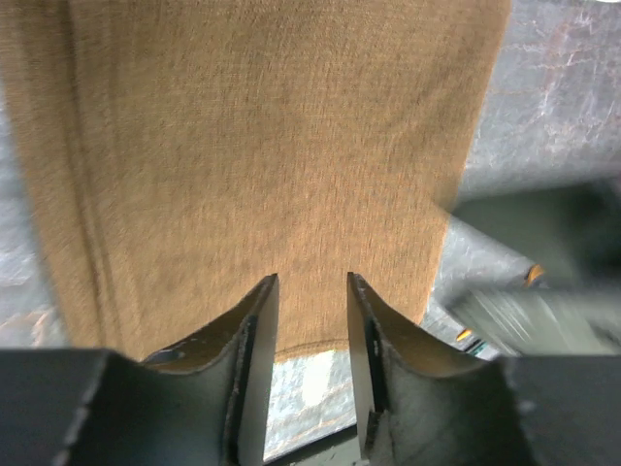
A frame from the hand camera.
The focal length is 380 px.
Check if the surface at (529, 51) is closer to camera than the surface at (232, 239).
No
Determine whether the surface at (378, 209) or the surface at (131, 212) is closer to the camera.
surface at (131, 212)
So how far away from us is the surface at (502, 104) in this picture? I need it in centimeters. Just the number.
29.0
